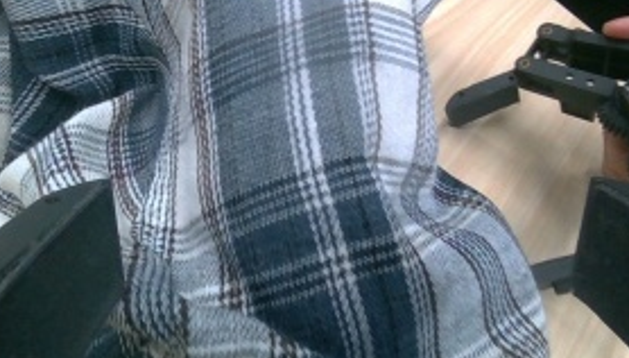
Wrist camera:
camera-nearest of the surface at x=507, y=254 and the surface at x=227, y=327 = the surface at x=227, y=327
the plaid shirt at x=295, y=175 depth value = 11 cm
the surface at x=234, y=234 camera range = 11 cm
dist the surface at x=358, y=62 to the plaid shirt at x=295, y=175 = 3 cm
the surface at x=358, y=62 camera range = 12 cm
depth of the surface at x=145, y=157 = 14 cm
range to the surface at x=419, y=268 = 11 cm
